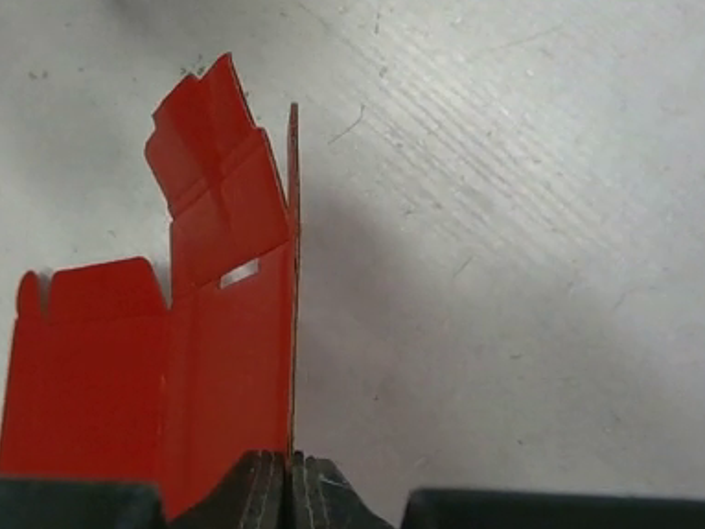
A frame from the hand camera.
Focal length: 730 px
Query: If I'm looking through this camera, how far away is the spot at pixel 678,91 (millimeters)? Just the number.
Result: 246
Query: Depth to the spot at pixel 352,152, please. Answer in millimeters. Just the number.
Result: 273
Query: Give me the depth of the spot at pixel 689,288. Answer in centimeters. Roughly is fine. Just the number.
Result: 24
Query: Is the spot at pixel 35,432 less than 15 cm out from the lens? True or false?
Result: False
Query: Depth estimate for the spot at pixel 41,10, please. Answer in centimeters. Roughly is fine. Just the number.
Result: 31
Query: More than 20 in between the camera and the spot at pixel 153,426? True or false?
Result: False
